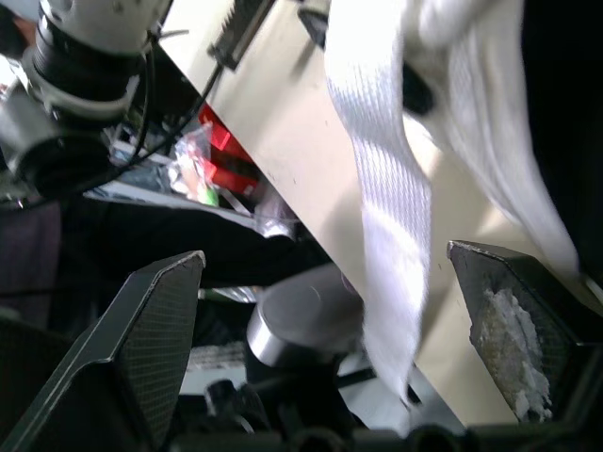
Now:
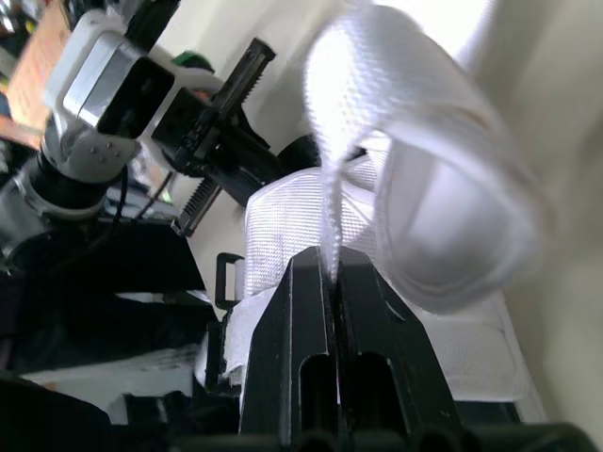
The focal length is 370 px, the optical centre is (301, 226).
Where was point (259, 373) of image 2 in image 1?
on the gripper
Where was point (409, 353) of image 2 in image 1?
on the gripper
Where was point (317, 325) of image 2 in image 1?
on the gripper
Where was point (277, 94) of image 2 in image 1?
out of view
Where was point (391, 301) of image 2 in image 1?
on the gripper
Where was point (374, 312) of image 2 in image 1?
on the gripper
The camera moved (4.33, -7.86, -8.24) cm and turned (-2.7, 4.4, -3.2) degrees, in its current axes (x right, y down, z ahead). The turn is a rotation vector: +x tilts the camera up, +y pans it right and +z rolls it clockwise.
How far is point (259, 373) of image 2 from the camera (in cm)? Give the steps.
Same point in image 1: it moves with the camera, so can't triangulate
Estimated depth ≈ 6.0 cm
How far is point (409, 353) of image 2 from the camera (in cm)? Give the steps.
Same point in image 1: it moves with the camera, so can't triangulate
Estimated depth ≈ 6.2 cm
